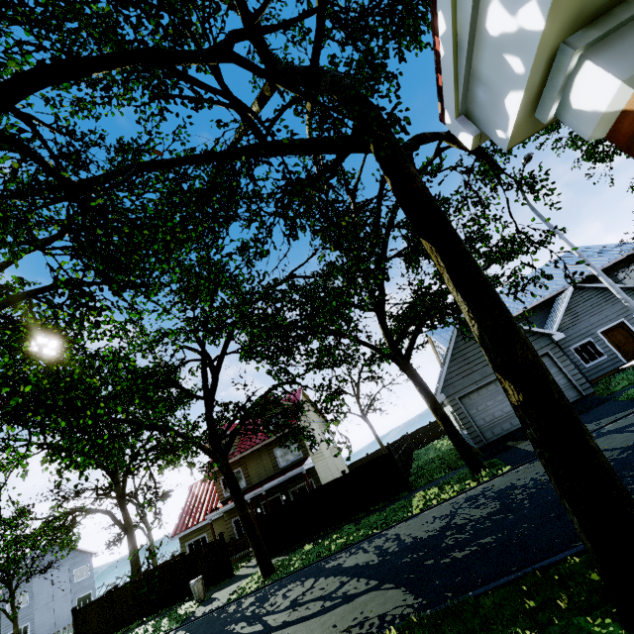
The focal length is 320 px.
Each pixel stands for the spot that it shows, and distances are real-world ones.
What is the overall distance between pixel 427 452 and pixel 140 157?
1065 inches

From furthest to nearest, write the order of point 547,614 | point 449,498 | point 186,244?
point 449,498, point 186,244, point 547,614

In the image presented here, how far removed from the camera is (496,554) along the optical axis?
6355 millimetres

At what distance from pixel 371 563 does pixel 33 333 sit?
1074 cm

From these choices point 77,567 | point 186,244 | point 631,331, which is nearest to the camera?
point 186,244

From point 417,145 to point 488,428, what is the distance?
1414cm

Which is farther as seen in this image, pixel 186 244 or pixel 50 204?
pixel 50 204

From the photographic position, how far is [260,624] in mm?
9031

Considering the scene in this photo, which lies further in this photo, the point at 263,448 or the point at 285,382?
the point at 263,448

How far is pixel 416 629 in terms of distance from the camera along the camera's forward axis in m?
5.15

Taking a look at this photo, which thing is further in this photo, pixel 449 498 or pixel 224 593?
pixel 224 593

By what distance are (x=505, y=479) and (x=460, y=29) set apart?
13.1 meters

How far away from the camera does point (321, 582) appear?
9852mm

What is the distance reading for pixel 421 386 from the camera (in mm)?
14695

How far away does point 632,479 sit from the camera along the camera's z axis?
6.52 meters

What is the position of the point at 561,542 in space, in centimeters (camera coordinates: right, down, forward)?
(438, 404, 568)

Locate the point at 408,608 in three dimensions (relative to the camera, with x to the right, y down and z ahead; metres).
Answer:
(1.75, 5.58, 6.06)

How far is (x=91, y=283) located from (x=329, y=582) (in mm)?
16848

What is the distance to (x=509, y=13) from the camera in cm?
75

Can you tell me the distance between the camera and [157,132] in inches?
520

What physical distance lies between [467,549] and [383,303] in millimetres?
11340

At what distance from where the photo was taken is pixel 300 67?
8391mm

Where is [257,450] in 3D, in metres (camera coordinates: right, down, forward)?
(-4.61, 10.24, 24.36)
